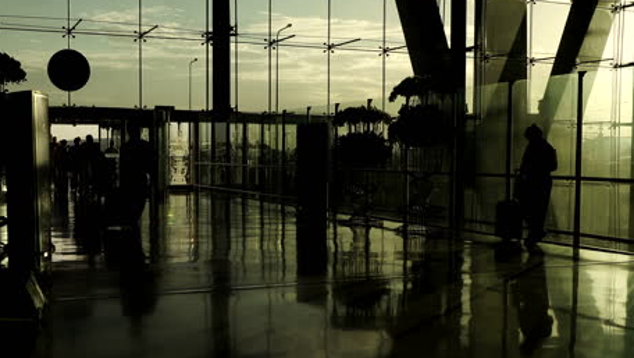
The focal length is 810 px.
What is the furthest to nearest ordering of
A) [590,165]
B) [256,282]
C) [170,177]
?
1. [170,177]
2. [590,165]
3. [256,282]

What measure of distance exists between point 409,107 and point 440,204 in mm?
1782

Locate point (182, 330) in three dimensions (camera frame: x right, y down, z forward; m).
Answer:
(-0.86, 0.97, 5.15)

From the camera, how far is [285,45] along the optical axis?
19883 millimetres

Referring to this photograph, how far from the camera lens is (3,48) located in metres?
17.3

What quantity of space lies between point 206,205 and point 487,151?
7407 mm

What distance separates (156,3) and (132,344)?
15.2 metres

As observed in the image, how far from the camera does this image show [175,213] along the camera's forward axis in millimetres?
15574

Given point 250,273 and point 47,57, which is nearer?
point 250,273

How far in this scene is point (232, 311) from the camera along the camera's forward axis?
582 cm

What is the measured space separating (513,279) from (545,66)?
13147 mm

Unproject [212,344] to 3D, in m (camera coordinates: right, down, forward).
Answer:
(-0.62, 0.98, 4.76)

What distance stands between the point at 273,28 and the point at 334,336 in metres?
15.5

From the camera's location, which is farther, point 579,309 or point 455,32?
point 455,32

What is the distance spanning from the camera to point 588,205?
11.0 meters

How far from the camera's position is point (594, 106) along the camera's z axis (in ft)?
35.3

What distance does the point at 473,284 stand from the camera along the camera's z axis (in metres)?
7.19

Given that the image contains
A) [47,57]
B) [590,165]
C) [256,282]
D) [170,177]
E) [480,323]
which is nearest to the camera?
[480,323]

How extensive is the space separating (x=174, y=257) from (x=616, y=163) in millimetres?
6087

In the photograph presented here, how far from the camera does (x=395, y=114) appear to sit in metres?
13.8

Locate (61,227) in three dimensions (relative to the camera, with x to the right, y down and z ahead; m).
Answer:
(-3.97, 0.76, 12.53)

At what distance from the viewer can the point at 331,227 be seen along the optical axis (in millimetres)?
13036
